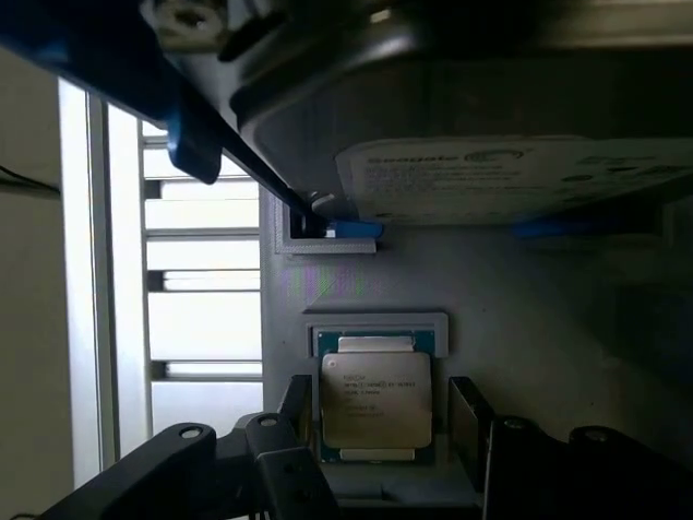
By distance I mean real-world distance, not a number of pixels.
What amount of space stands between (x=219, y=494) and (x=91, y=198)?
0.466ft

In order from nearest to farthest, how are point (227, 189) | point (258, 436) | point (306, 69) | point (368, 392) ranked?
1. point (306, 69)
2. point (258, 436)
3. point (368, 392)
4. point (227, 189)

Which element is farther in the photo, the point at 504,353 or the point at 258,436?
the point at 504,353

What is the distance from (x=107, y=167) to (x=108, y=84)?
17.1 cm

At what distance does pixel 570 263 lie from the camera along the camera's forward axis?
0.558 ft

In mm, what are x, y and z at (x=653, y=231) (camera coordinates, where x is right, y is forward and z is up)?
(95, 132, 9)

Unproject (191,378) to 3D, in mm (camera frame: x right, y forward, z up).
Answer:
(-68, 186, -52)

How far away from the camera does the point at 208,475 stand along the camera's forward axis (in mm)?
94

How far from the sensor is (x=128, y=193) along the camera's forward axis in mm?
184

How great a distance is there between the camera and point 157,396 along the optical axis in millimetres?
185

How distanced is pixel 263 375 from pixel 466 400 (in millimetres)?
87

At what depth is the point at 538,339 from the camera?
17.1 centimetres

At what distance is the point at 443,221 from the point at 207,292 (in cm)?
10.3

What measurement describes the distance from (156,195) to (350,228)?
90 mm

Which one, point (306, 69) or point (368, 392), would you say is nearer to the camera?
point (306, 69)

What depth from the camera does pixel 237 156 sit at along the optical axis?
0.212ft

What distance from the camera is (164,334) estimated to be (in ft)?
0.606

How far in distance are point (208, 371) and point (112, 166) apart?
0.098 m

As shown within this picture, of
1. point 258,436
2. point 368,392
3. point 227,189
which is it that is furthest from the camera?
point 227,189

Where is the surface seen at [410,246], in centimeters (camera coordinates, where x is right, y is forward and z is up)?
(2.6, 17.2, 0.5)

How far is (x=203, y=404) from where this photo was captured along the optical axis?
0.184 metres

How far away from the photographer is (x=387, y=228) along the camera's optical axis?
0.173 meters

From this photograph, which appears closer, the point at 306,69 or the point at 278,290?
the point at 306,69
